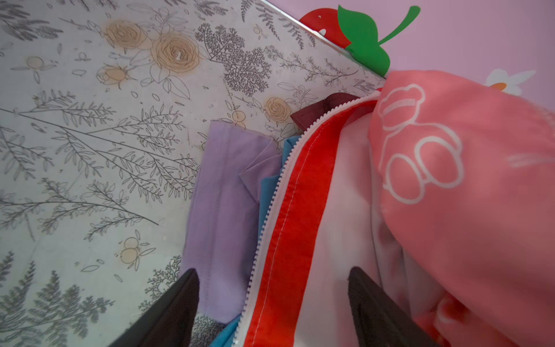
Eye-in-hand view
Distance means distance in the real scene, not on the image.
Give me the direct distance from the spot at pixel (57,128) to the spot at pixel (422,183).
23.9 centimeters
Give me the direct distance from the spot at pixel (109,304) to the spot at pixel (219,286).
7.1 centimeters
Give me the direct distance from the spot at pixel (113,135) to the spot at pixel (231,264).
13.4 centimeters
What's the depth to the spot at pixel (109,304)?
13.0 centimeters
